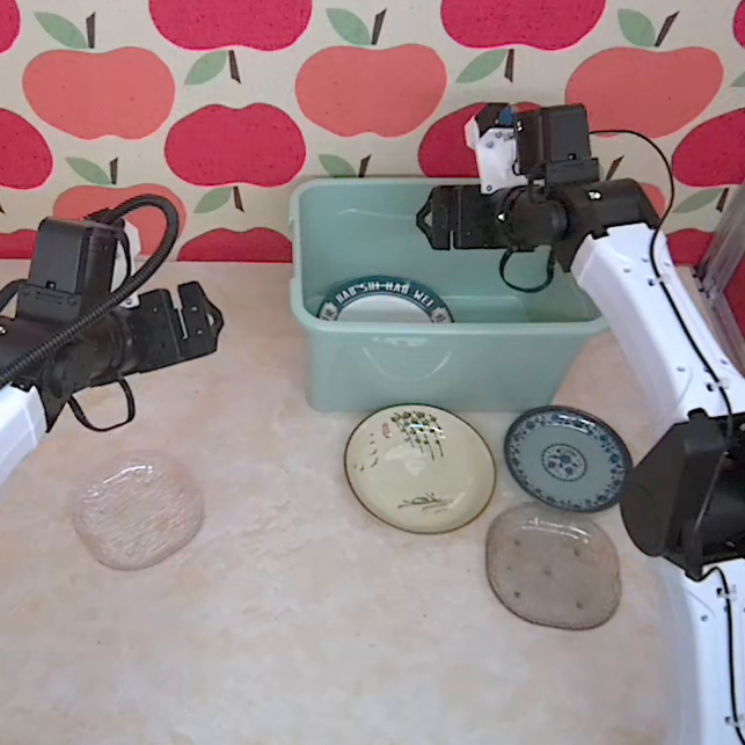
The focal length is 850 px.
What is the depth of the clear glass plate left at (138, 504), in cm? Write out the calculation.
Edge pixels: (92, 550), (185, 457)
Real size: about 14.9 cm
Size in pixels = sqrt((185 - 92)^2 + (550 - 457)^2) = 132 px
Depth = focal length * real size / size in pixels = 850 * 14.9 / 132 = 95.9 cm
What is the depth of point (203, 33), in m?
1.004
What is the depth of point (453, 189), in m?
0.879
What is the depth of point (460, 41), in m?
1.016
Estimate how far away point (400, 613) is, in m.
0.910
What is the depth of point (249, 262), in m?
1.263
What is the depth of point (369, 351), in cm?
108.5
